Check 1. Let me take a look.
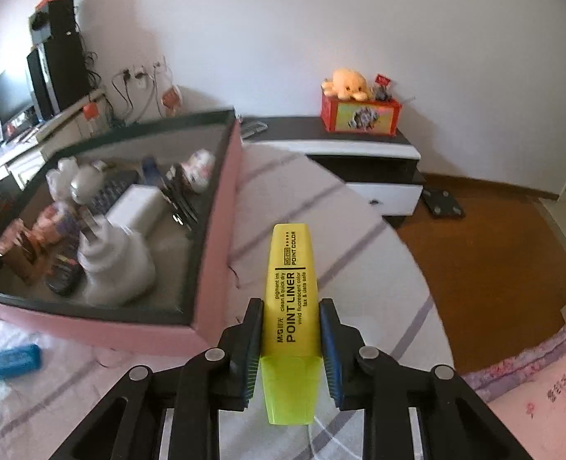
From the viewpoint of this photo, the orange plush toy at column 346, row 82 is 87 cm away.
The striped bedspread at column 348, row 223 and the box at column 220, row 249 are 10 cm apart.
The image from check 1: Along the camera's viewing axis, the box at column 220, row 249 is 16 cm out.
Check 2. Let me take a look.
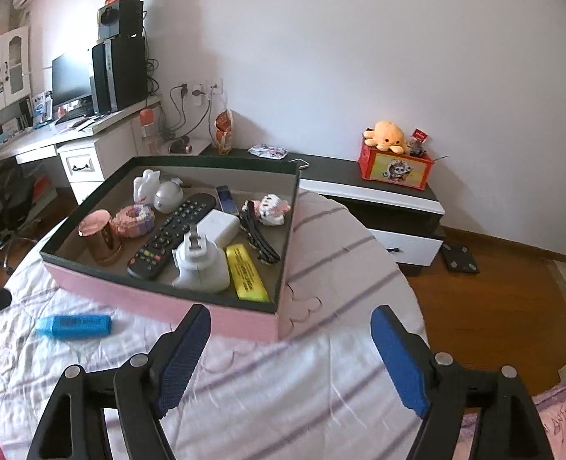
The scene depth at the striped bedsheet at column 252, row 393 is 16 cm.
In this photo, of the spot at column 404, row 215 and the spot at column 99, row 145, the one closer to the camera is the spot at column 99, row 145.
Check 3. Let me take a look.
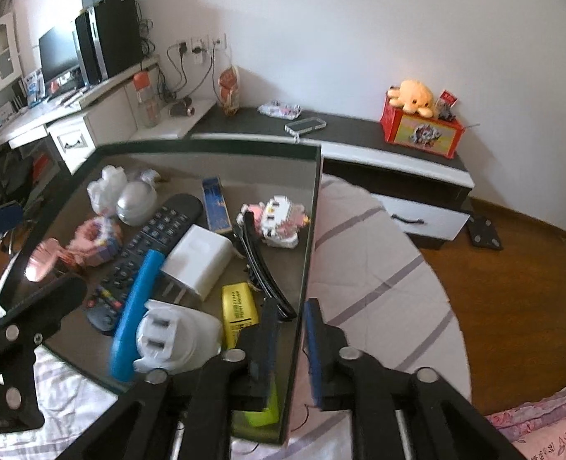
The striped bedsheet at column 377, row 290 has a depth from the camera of 19 cm.
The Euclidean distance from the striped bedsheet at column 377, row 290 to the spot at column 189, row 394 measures 16 cm.
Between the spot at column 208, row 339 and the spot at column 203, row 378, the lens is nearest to the spot at column 203, row 378.
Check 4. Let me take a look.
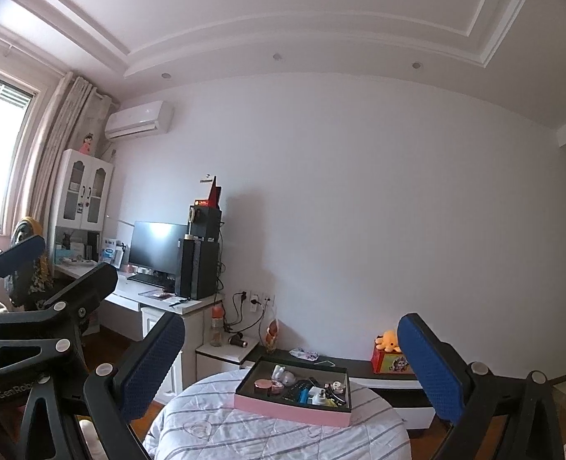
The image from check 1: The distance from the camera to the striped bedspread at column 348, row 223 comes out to 20 cm.
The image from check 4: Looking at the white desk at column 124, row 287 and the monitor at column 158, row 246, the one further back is the monitor.
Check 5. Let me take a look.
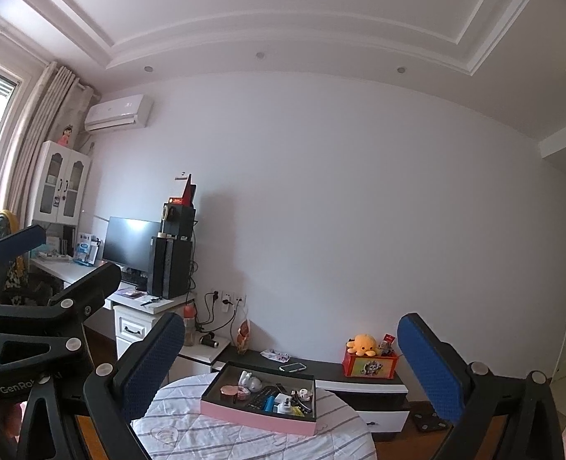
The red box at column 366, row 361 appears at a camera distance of 133 cm.
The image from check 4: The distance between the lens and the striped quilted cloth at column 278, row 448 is 36 cm.
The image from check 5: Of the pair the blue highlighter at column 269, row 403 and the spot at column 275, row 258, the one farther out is the spot at column 275, row 258.
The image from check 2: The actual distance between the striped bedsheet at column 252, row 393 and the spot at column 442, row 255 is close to 151 cm.
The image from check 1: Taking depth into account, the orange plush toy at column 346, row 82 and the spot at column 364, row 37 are 31 cm apart.
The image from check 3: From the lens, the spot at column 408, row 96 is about 78 cm away.
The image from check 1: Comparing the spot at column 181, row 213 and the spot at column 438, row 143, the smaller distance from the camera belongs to the spot at column 181, row 213.
